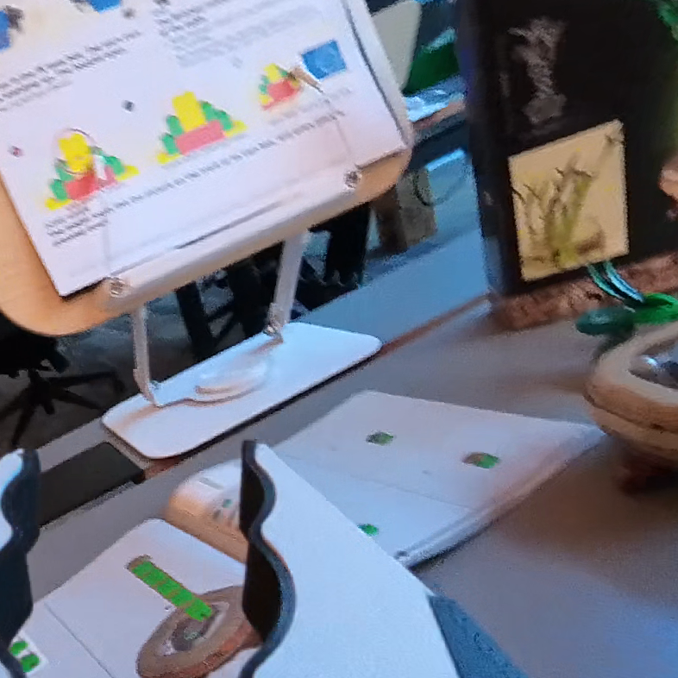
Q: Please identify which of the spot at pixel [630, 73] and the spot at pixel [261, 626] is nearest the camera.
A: the spot at pixel [261, 626]
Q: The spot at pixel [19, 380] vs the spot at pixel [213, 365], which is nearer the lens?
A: the spot at pixel [213, 365]
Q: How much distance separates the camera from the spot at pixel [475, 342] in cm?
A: 59.1 cm
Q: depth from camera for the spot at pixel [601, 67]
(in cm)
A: 54.6 cm
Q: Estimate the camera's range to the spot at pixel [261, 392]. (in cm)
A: 60.1 cm
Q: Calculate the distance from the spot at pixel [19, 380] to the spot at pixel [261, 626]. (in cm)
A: 386.0 cm
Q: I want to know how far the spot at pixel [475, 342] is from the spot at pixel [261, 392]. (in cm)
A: 16.6 cm
